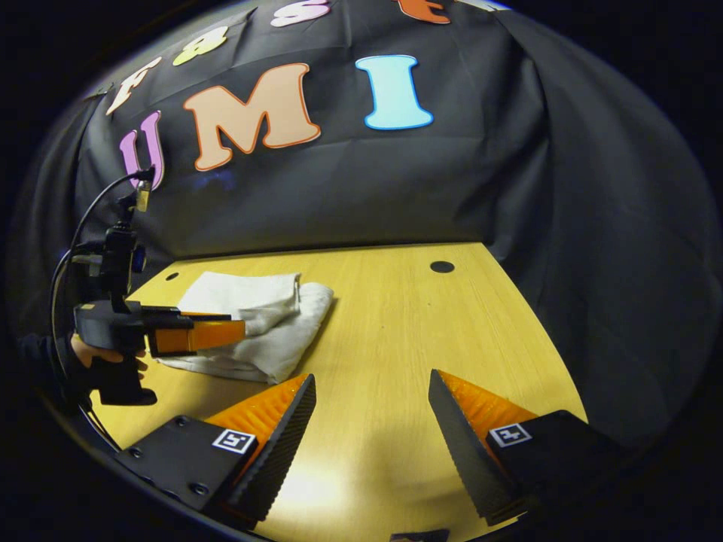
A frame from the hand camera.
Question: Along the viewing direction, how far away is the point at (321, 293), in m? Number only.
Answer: 0.422

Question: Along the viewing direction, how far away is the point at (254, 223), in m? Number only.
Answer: 0.654

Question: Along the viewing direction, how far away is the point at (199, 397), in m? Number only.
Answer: 0.251

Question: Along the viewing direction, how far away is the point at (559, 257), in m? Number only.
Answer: 0.540

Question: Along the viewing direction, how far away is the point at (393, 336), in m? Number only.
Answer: 0.348

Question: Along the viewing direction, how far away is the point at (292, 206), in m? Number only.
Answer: 0.618

